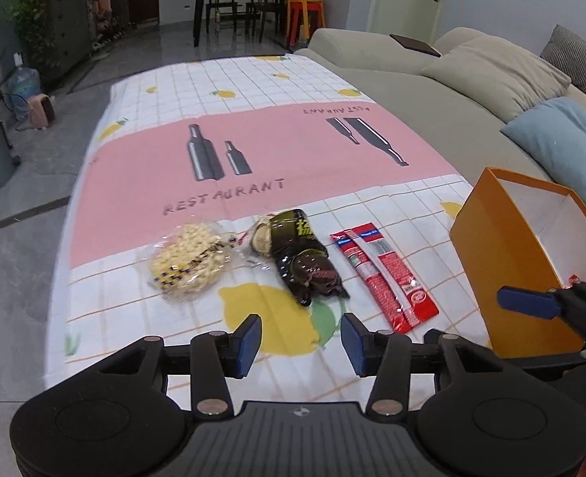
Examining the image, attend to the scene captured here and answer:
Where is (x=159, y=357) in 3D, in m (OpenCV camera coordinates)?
(-0.042, 0.037, 0.081)

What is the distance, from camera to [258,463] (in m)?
0.043

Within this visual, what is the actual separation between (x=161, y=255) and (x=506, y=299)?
0.310m

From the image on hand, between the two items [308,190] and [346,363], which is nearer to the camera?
[346,363]

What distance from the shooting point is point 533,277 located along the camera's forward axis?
0.677ft

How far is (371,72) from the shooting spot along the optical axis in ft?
2.707

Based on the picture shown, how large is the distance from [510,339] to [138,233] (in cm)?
42.8

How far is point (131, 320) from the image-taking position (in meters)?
0.248

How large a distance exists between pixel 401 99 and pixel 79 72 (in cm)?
318.2

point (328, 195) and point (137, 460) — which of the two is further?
point (328, 195)

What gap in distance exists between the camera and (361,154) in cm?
46.4

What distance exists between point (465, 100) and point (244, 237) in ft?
2.789

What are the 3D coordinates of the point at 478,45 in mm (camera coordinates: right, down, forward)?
(674, -722, 764)

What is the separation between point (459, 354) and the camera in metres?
0.081

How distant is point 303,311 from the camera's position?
0.273m

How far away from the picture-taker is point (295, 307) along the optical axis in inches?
10.82

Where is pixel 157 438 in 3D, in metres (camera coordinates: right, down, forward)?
(-0.028, 0.040, 0.045)

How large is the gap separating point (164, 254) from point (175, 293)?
0.043 metres

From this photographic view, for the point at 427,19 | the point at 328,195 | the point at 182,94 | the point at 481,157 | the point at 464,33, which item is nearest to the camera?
the point at 328,195

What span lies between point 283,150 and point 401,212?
20.4 centimetres

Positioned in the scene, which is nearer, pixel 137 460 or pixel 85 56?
pixel 137 460

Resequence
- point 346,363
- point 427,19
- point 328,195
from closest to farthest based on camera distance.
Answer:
1. point 346,363
2. point 328,195
3. point 427,19

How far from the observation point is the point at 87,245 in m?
0.301
